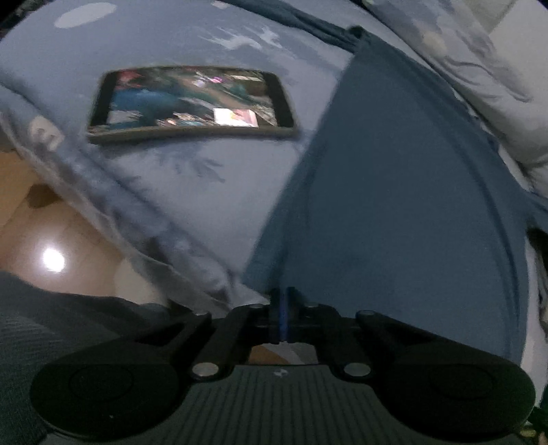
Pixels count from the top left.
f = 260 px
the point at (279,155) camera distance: 6in
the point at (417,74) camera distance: 13in
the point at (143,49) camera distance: 6in
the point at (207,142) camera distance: 6in
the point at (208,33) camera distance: 7in
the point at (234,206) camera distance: 5in
